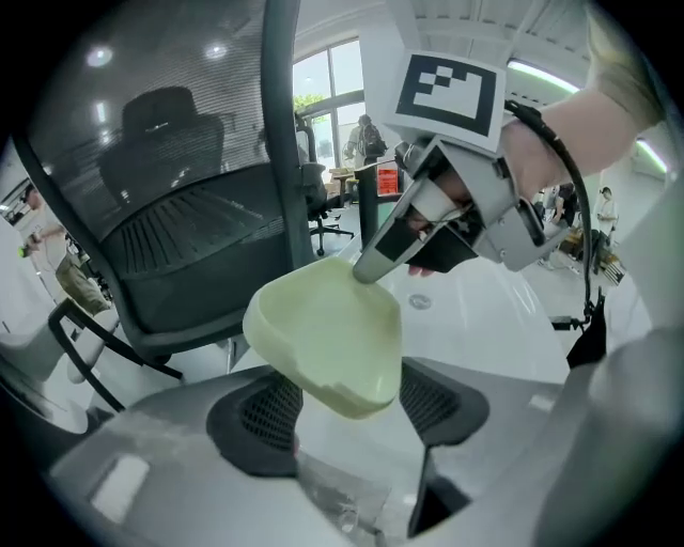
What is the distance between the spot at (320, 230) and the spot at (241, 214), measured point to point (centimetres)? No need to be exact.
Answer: 129 cm
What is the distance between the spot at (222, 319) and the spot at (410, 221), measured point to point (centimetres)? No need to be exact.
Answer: 28 cm
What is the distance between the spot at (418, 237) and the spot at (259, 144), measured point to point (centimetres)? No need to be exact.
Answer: 24 cm
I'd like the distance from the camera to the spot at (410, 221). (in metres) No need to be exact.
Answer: 0.11 m
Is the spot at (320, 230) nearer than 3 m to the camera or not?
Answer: Yes
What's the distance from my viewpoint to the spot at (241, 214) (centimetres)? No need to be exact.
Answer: 21 cm
